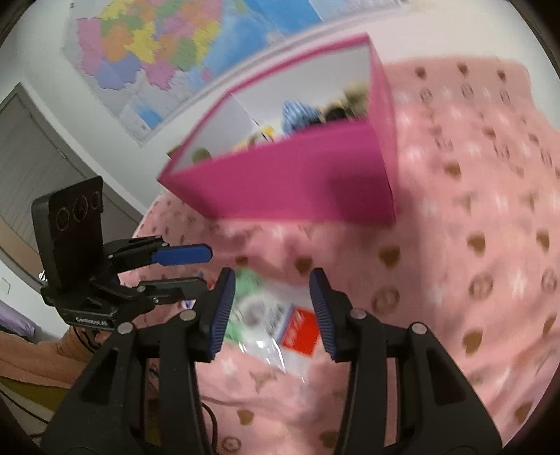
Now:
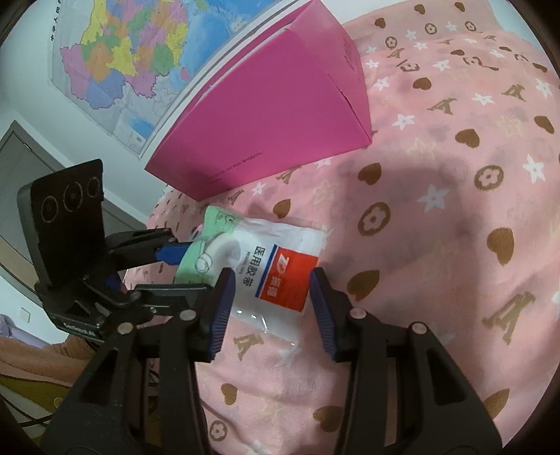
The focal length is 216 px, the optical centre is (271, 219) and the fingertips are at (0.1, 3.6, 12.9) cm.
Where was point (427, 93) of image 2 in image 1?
[454, 182]
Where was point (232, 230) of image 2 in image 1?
[255, 286]
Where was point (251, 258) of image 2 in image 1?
[272, 313]
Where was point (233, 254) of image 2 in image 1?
[256, 309]
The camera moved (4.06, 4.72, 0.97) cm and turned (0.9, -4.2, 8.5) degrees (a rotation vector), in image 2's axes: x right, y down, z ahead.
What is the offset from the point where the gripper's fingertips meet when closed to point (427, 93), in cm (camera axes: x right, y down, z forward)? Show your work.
In image 1: (454, 182)
Lens distortion: too large to triangulate
Depth by eye ≈ 12.1 cm
Right of the camera ≈ 13.0 cm
Down from the camera ≈ -10.5 cm
From the fingertips = (right, down, depth) − fingertips = (13.0, -10.5, 12.1) − (0.1, 3.6, 12.9) = (12.9, -14.1, -0.8) cm
Between the fingers? no
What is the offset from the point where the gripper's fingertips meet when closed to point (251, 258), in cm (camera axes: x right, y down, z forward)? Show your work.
In image 1: (272, 313)
Lens distortion: too large to triangulate
Depth by eye ≈ 13.4 cm
Right of the camera = (x − centre x) × depth / focal length = (251 − 271) × 13.4 / 216 = -1.2 cm
Down from the camera = (y − centre y) × depth / focal length = (258 − 219) × 13.4 / 216 = 2.4 cm
From the fingertips = (right, down, depth) − fingertips = (-1.2, 2.4, 13.4) − (0.1, 3.6, 12.9) = (-1.3, -1.2, 0.5) cm
Between the fingers? maybe
